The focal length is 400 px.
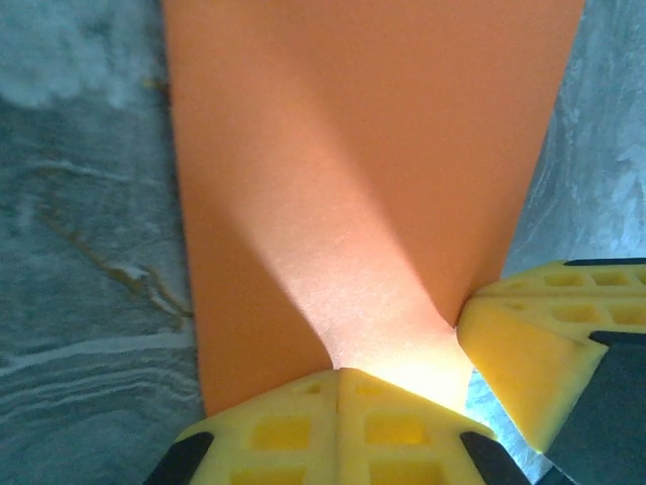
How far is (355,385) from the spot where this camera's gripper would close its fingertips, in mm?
15

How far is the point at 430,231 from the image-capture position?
0.305ft

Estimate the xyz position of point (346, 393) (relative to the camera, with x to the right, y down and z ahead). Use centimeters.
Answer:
(0.4, 2.9, 7.6)

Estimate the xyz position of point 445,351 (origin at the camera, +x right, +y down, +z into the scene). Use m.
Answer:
(0.037, 0.034, 0.125)

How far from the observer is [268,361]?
0.076m

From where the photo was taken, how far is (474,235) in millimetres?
107

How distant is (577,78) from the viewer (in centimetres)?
11.0

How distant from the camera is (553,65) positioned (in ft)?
0.325

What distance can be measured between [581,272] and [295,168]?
10.2 centimetres

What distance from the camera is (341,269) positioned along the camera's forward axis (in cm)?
7.9

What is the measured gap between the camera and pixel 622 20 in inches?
4.44

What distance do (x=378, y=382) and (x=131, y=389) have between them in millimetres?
46

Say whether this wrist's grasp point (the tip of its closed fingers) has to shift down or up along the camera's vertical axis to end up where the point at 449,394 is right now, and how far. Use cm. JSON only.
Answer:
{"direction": "down", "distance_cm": 1.9}

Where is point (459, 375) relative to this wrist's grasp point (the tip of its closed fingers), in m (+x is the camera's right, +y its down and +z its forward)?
(0.046, 0.012, 0.047)

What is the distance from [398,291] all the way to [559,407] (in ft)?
0.157

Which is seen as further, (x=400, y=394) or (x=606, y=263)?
(x=606, y=263)

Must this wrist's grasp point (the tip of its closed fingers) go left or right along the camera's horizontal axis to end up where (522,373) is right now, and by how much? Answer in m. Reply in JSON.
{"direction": "right", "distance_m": 0.049}

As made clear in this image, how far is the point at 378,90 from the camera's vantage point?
0.066 metres

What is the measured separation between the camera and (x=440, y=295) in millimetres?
109

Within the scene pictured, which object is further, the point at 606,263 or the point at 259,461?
the point at 606,263

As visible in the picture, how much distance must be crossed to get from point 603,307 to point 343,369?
2.68 inches

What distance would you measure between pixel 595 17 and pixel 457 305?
0.278ft

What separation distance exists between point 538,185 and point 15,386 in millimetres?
131

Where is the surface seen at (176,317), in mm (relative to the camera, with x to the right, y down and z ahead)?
(-23, 11, 60)

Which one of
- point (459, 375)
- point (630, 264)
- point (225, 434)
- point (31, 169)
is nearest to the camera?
point (31, 169)

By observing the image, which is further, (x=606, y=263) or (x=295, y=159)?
(x=606, y=263)

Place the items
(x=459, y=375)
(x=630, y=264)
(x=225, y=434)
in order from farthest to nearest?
(x=459, y=375), (x=630, y=264), (x=225, y=434)
